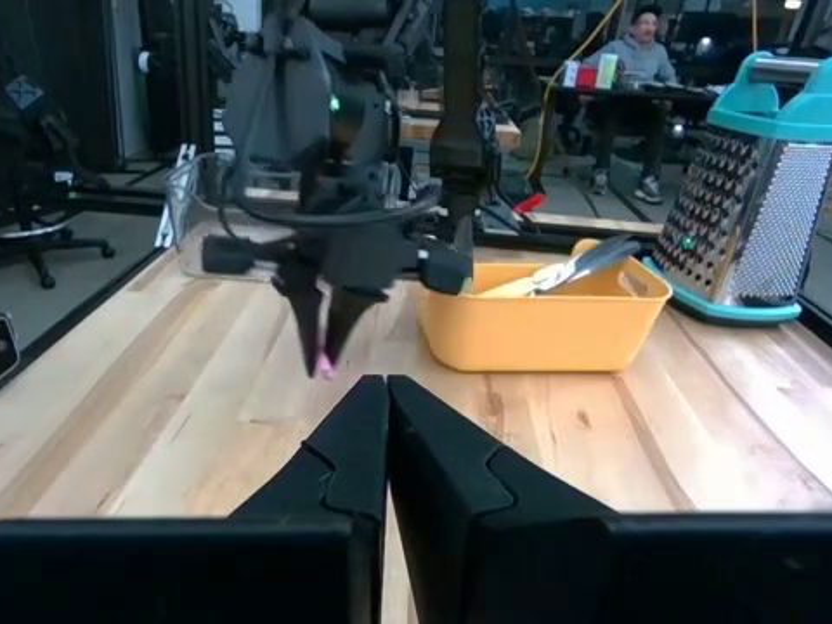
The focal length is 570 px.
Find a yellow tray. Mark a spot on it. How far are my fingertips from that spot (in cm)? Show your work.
Where the fingertips would meet: at (399, 410), depth ≈ 10.9 cm
Yellow tray: at (576, 328), depth ≈ 46.0 cm
Forward = object depth − fingertip depth = 46.0 − 10.9 = 35.1 cm
Right of the fingertips ≈ 17.8 cm
Down from the fingertips ≈ -0.7 cm
Distance = √(forward² + right² + down²) = √(35.1² + 17.8² + (-0.7)²) = 39.4 cm
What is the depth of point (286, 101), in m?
0.294
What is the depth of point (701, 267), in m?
0.585
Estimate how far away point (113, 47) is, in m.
3.429
